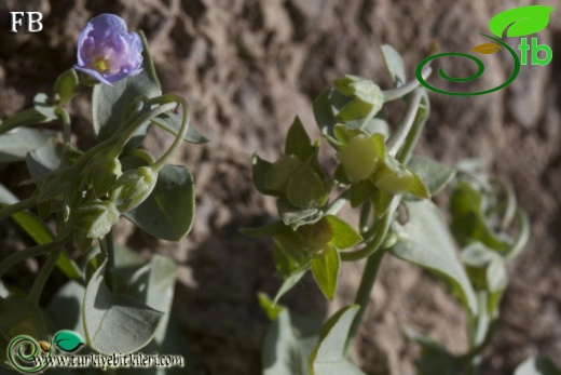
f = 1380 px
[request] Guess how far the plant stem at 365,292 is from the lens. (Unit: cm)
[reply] around 20.0cm
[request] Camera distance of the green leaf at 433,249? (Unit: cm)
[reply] around 20.2cm
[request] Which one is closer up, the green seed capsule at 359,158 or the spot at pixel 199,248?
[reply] the green seed capsule at 359,158
